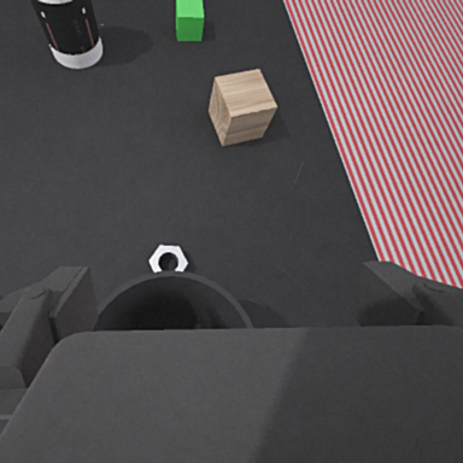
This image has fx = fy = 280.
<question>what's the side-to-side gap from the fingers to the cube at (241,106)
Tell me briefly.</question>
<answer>For the cube at (241,106): 3.0 cm right.</answer>
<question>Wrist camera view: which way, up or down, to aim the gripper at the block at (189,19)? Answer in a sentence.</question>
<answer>Head up to aim at the block at (189,19).</answer>
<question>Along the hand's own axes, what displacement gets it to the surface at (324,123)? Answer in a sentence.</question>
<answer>The surface at (324,123) is 12.4 cm right, 4.8 cm up and 22.7 cm forward.</answer>
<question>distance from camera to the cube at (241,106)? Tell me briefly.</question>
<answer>Roughly 23.4 cm from the viewpoint.</answer>
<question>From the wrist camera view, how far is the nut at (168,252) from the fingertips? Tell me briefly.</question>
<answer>Around 13.1 cm, I'd say.</answer>
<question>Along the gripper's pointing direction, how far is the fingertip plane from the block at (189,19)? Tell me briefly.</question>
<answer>Still 26.1 cm.</answer>
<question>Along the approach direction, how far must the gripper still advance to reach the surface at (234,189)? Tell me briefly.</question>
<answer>Still 17.1 cm.</answer>
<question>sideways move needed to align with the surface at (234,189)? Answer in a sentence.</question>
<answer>It's 2.7 cm right.</answer>
